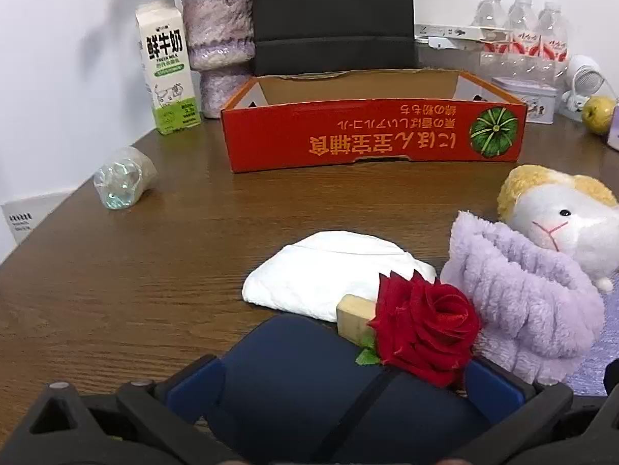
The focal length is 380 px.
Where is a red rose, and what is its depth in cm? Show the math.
Position in the image: (423, 326)
Endpoints: (375, 308), (472, 347)
Size in pixels = sqrt((472 - 375)^2 + (347 - 308)^2) = 105 px
True size ≈ 4.7 cm
Depth = focal length * true size / size in pixels = 380 * 4.7 / 105 = 17.0 cm
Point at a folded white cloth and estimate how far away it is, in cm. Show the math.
Position in the image: (332, 274)
Endpoints: (257, 305), (398, 247)
Size in pixels = sqrt((398 - 257)^2 + (305 - 247)^2) = 152 px
True size ≈ 9.5 cm
Depth = focal length * true size / size in pixels = 380 * 9.5 / 152 = 23.8 cm
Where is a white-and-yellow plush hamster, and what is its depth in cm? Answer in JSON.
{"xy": [564, 218], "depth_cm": 17.6}
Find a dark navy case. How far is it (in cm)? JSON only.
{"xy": [326, 405], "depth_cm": 13.4}
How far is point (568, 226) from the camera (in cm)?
17.3
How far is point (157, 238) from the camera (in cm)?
29.5
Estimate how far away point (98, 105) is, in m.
0.68
